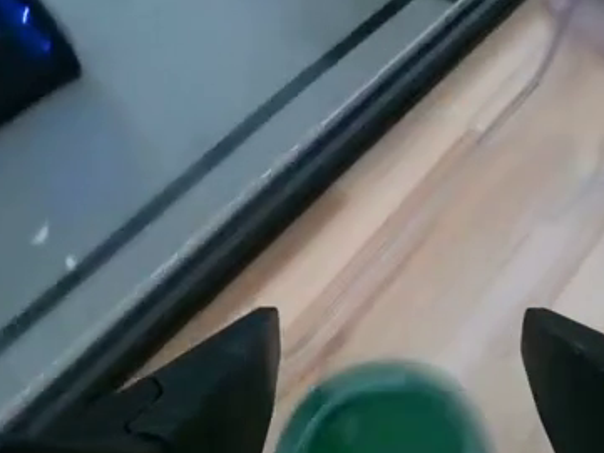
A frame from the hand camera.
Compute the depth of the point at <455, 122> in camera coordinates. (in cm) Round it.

30 centimeters

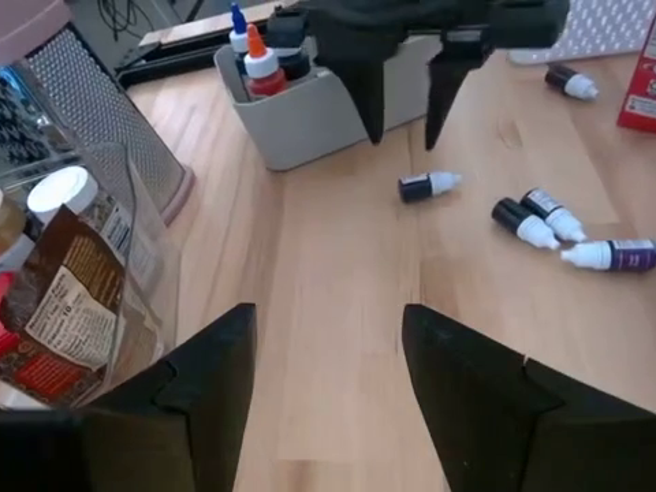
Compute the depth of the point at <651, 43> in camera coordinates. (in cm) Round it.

31 centimeters

